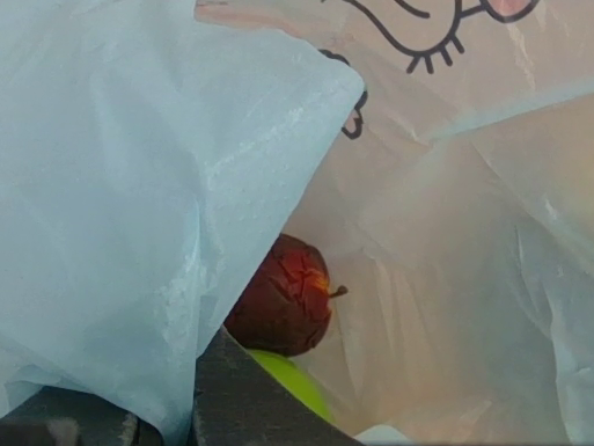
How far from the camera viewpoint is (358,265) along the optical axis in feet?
1.271

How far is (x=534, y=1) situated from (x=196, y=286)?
0.707 ft

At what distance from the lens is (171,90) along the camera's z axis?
0.338 ft

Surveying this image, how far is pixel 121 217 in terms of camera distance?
0.096 meters

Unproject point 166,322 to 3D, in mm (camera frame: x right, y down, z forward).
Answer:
(-16, 12, 91)

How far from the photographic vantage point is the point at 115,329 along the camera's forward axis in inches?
3.62

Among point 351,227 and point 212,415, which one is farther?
point 351,227

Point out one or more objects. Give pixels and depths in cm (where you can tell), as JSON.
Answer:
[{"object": "dark red round fruit", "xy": [284, 297], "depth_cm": 37.5}, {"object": "bright green apple", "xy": [291, 379]}]

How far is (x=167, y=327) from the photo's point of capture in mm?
91

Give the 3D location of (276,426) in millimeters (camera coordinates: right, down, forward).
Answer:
(-3, 22, 81)

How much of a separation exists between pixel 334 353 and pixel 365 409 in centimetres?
3.1

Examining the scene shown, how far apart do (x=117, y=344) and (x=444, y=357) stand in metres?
0.315

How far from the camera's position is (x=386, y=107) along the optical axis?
0.987ft

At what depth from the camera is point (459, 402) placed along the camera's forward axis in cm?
38.7

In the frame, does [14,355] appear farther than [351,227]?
No

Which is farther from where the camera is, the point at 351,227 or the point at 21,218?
the point at 351,227

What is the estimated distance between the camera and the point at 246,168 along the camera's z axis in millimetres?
99
